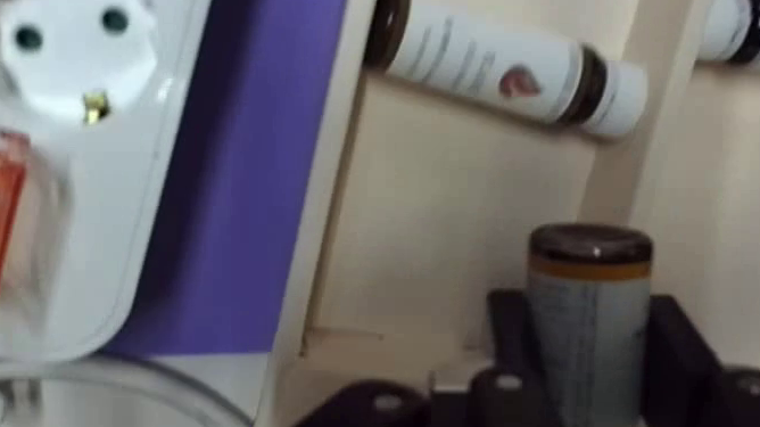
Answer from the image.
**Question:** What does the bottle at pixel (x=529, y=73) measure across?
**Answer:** 0.021 m.

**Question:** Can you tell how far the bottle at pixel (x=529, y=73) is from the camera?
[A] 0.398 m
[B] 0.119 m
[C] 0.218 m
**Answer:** C

